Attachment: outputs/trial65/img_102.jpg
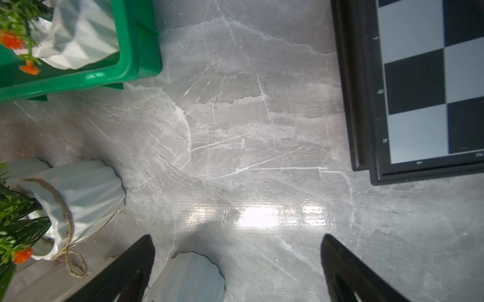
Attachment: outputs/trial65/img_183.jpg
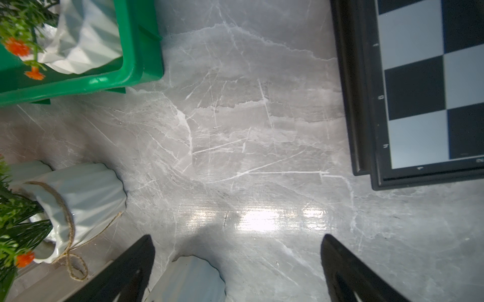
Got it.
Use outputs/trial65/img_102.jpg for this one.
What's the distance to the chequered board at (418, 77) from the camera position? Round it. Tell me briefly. 12 cm from the camera.
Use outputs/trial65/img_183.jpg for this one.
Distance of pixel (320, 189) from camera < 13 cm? Nope
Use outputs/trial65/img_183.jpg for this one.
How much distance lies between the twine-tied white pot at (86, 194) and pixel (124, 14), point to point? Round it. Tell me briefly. roughly 18 cm
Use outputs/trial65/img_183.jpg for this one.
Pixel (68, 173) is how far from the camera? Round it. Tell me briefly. 20 cm.
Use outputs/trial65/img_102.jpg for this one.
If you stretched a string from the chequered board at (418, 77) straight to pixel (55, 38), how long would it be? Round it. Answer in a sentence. They're about 27 cm apart.
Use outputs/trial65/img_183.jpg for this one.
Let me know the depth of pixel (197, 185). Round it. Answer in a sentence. The depth is 22 cm.
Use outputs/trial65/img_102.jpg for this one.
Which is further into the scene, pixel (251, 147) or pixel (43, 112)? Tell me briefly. Probably pixel (43, 112).
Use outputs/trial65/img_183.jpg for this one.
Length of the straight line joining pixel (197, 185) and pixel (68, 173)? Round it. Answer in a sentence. That's roughly 15 cm.
